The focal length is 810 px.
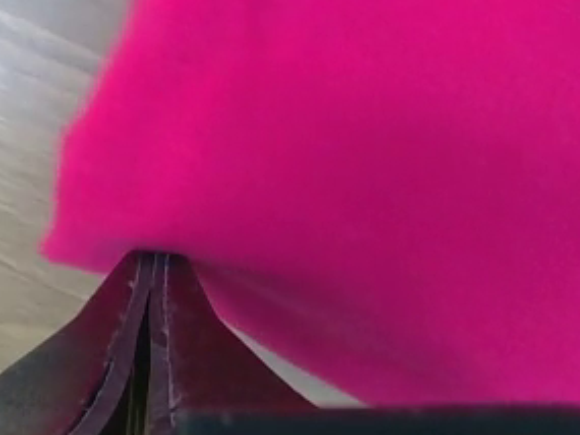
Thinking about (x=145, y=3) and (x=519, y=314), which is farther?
(x=519, y=314)

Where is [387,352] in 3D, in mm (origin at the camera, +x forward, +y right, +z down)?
(175, 20, 28)

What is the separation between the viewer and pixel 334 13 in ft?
0.469

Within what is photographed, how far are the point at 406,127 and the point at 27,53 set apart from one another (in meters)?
0.075

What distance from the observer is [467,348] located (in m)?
0.174

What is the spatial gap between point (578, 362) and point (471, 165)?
0.050 m

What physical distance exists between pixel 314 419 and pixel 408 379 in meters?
0.148

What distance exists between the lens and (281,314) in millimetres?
171

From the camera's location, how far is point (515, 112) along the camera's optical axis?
15.1 cm

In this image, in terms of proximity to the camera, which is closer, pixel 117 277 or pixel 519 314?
pixel 117 277

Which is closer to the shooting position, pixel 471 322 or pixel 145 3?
pixel 145 3

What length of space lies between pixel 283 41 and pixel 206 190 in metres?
0.033

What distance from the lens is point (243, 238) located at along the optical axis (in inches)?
6.30

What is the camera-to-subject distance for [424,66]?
147 mm

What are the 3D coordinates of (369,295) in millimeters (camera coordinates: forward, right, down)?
(167, 15, 16)

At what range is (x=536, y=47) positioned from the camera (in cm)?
14.6

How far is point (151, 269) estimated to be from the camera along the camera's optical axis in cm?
12.8

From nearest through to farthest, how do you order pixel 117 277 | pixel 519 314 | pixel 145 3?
pixel 117 277
pixel 145 3
pixel 519 314

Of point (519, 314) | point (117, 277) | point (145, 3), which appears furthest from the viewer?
point (519, 314)

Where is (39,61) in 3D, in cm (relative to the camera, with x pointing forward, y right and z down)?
(15.4, -5.0, -3.1)

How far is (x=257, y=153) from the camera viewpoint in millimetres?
154

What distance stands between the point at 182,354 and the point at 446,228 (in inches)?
3.24

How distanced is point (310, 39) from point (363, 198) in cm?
3.3
